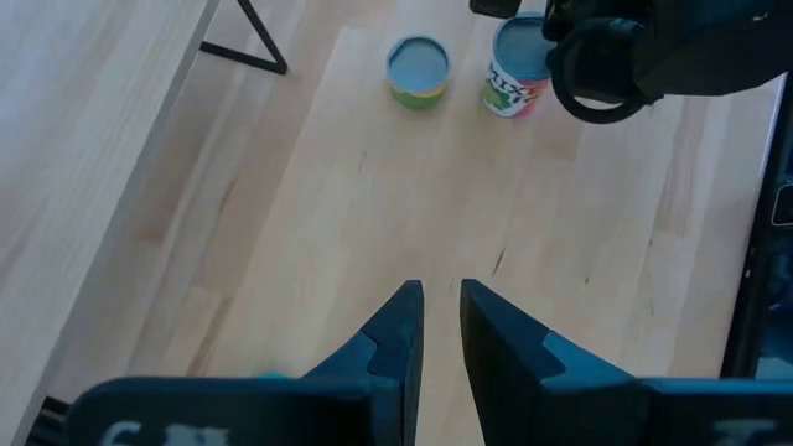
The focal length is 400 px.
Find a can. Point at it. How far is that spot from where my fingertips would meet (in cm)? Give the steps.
Where the fingertips would meet: pixel (437, 297), depth ≈ 11.0 cm
Can: pixel (419, 67), depth ≈ 40.8 cm
Ahead = object depth - fingertip depth = 40.8 - 11.0 = 29.8 cm
Right of the fingertips ≈ 1.0 cm
Down from the fingertips ≈ -18.2 cm
Total distance = √(ahead² + right² + down²) = √(29.8² + 1.0² + (-18.2)²) = 34.9 cm
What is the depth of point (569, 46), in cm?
23.5
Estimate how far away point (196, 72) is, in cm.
44.5
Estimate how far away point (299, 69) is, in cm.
44.2
